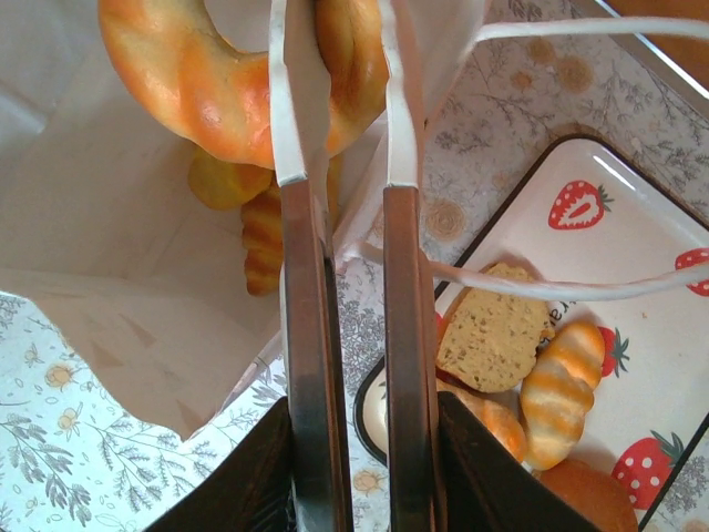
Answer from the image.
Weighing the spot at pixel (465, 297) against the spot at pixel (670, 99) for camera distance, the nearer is the spot at pixel (465, 297).
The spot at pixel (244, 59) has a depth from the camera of thirteen centimetres.
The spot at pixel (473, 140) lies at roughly forty-one centimetres from the camera.
